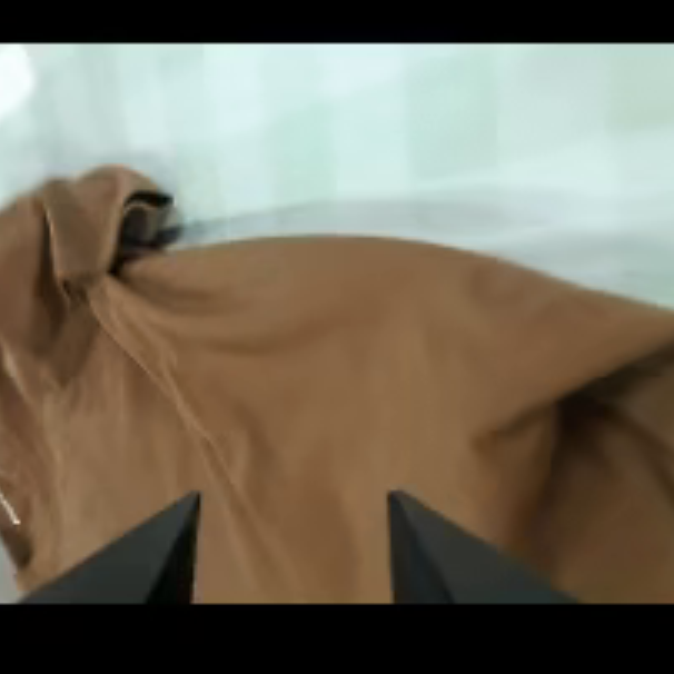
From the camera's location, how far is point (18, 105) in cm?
52.1

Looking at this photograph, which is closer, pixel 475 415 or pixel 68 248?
pixel 475 415

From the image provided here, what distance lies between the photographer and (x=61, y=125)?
481 millimetres

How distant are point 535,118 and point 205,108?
0.180 metres

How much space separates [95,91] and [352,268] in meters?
0.244

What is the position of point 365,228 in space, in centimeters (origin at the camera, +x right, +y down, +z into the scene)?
(1.1, -4.4, 31.6)

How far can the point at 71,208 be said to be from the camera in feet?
1.358

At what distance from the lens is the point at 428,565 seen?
15.8 centimetres

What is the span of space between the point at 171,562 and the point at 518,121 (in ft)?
0.605

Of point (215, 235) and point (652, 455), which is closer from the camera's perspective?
point (652, 455)

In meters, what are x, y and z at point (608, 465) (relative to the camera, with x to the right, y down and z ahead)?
(0.085, 0.040, 0.244)

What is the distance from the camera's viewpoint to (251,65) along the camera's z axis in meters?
0.347

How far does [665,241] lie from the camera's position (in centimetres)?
23.5

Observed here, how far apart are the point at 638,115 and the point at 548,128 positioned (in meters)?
0.028

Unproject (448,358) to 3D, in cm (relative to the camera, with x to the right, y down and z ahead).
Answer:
(3.8, 0.7, 26.1)

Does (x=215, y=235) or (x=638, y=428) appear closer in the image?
(x=638, y=428)

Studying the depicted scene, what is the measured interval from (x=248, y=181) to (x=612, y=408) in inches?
7.79

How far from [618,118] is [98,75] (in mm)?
312

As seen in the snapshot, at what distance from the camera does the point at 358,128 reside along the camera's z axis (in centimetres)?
30.9

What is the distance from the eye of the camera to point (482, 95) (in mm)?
270

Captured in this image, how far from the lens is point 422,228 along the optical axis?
29.5 centimetres
